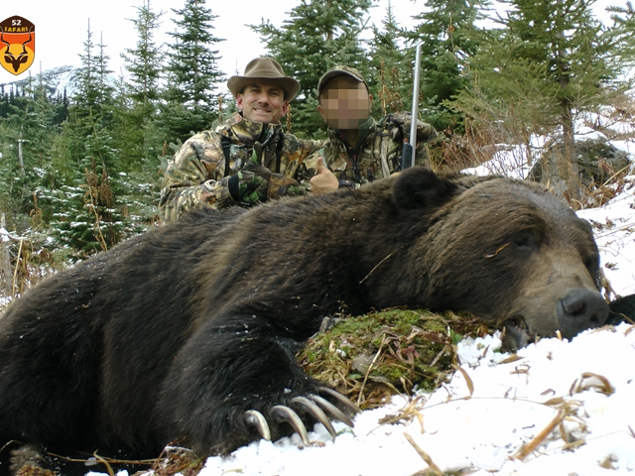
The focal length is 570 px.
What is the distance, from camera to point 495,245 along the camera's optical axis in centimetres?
264

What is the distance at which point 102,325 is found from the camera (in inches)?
135

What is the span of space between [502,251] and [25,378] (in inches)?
108

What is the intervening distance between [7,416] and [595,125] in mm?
7731

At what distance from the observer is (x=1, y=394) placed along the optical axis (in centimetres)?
329

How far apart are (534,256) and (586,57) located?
5560 millimetres

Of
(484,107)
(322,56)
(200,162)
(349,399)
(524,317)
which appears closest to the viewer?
(349,399)

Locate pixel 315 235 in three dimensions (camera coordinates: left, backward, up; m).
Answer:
(0.01, -2.92, 0.01)

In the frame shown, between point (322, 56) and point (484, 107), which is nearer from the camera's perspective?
point (484, 107)

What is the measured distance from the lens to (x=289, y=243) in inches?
116

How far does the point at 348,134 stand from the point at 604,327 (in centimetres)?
423

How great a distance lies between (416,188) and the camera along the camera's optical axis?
296 cm

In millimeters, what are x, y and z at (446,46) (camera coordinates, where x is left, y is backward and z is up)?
(-3004, -13054, 4454)

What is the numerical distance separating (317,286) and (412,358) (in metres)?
0.73

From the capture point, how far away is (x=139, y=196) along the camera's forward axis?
1382 centimetres

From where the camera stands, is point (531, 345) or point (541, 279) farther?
point (541, 279)

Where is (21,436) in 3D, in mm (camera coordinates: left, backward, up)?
(1716, -3309, -1153)

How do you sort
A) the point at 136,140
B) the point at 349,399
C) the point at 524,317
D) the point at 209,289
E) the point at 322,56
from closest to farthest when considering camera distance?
the point at 349,399 < the point at 524,317 < the point at 209,289 < the point at 322,56 < the point at 136,140

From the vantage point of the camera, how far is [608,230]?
4924 millimetres

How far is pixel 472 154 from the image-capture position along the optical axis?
944 centimetres

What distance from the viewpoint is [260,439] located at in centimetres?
189

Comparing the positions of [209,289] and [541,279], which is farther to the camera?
[209,289]

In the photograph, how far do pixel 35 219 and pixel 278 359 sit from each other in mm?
9212
